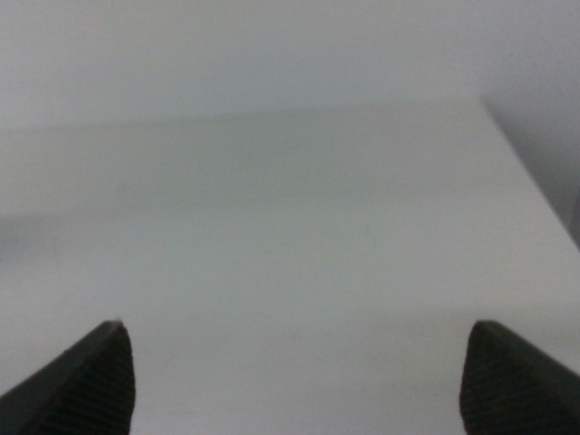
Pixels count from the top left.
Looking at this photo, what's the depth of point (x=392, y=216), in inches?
18 in
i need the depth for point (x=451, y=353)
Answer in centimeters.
34 cm
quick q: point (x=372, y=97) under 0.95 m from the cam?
yes
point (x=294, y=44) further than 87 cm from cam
no
